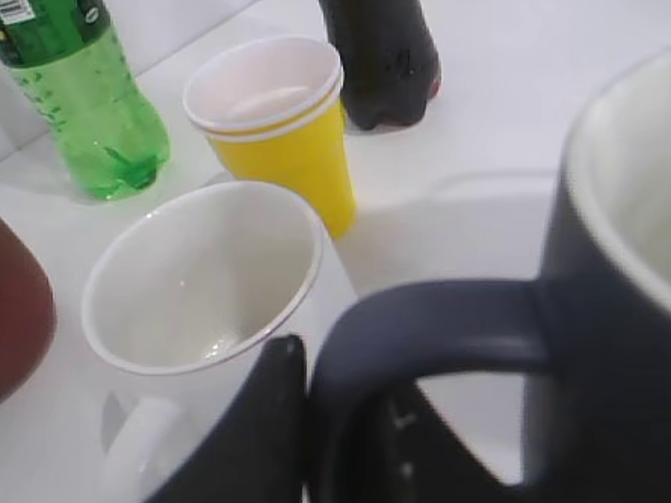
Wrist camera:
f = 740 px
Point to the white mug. (198, 289)
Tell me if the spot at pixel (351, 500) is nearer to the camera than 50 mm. nope
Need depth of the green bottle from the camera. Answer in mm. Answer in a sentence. It's roughly 350 mm from the lens.
